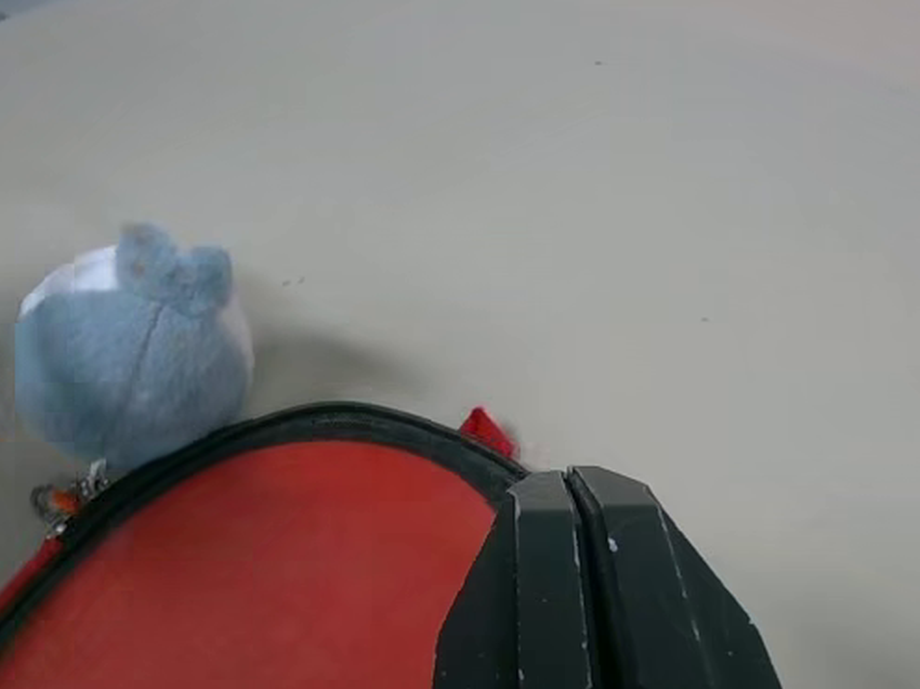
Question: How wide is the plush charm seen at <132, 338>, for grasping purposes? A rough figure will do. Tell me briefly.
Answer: It measures about 77mm.

